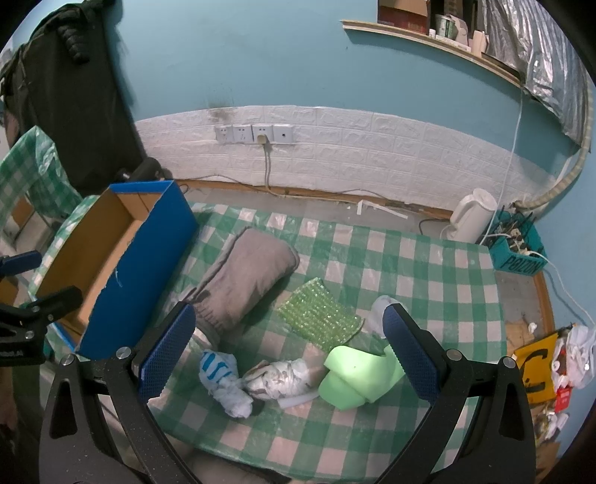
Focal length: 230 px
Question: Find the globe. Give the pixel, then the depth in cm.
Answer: Not found.

